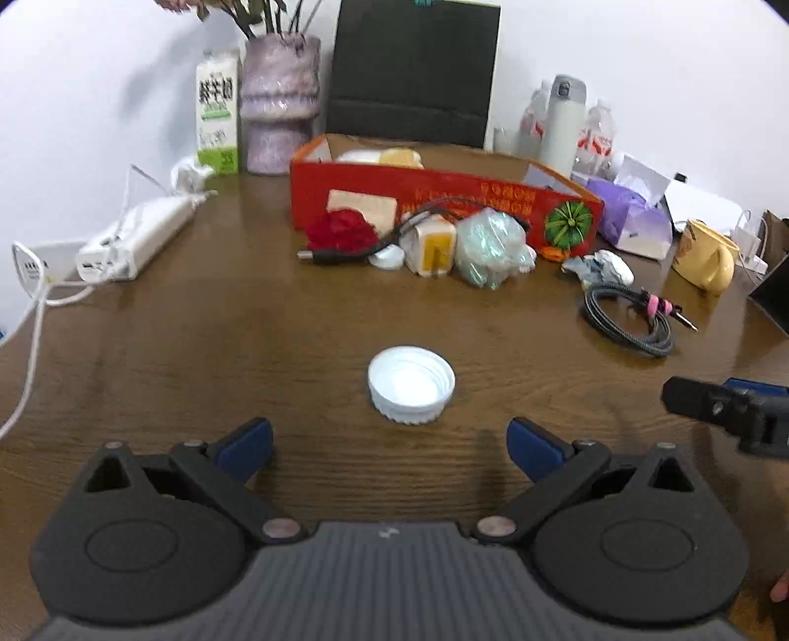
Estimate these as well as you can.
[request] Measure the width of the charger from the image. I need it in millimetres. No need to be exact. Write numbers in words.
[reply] Forty-three millimetres.
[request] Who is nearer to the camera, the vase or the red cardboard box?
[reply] The red cardboard box.
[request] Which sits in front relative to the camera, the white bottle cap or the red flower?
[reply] The white bottle cap.
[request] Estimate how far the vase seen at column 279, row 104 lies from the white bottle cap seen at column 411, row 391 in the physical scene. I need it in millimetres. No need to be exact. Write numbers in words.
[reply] Five hundred eleven millimetres.
